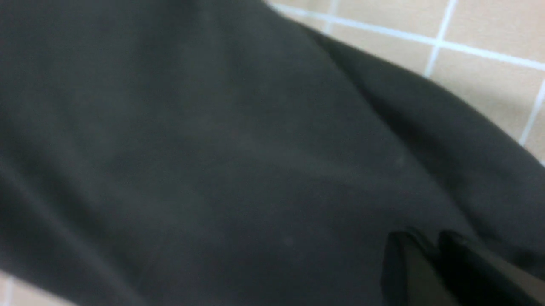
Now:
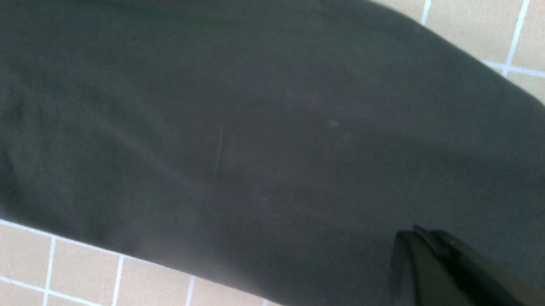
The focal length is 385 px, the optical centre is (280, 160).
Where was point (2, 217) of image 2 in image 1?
out of view
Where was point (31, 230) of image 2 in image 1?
out of view
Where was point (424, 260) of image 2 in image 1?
on the gripper
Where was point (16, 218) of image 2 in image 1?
out of view
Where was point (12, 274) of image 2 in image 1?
out of view
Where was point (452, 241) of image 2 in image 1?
on the gripper
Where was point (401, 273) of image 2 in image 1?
on the gripper
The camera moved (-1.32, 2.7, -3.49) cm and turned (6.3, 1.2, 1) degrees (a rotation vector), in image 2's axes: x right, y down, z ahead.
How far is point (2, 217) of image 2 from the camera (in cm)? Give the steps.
Match in image 1: out of view, so can't triangulate
Estimated depth ≈ 24.7 cm
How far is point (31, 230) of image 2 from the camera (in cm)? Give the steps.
Match in image 1: out of view, so can't triangulate
Estimated depth ≈ 25.0 cm
